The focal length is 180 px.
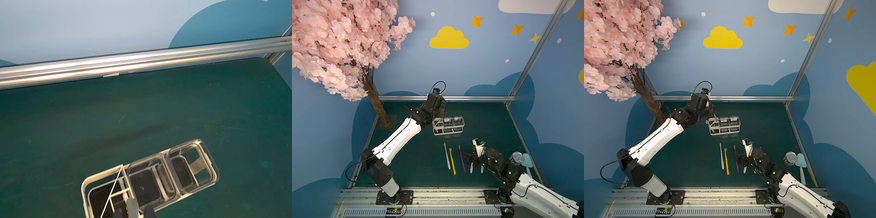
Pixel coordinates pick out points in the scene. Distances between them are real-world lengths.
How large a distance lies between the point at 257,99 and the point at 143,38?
14.68 inches

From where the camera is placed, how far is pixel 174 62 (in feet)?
1.60

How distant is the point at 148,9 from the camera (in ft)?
1.32

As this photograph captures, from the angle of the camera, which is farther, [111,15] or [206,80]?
[206,80]

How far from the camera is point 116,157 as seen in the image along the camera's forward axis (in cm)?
40.6

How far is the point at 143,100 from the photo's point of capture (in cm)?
49.0

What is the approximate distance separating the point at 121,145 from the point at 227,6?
40.6cm

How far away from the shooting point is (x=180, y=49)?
492 mm

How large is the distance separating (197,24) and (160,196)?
0.39 meters

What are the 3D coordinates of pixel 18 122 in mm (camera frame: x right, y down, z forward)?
(-299, 29, 402)

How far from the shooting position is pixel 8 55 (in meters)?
0.38

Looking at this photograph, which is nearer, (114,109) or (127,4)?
(127,4)

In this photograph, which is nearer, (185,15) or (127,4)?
(127,4)

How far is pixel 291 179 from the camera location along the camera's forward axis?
0.46 metres

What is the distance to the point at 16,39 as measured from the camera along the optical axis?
357 millimetres

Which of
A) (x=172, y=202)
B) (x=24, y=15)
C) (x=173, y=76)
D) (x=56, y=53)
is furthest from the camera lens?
(x=173, y=76)

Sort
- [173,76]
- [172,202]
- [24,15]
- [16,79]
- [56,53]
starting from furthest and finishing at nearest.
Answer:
[173,76], [56,53], [16,79], [24,15], [172,202]

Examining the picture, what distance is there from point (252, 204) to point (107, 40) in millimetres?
478

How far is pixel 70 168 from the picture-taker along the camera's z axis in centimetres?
37.8

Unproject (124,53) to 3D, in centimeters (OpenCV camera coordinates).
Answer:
(-6.0, -13.8, 48.1)

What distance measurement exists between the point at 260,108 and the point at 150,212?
1.841 feet

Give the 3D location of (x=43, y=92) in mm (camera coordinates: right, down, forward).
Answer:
(-267, -40, 448)

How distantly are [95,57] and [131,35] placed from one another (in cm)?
10.4
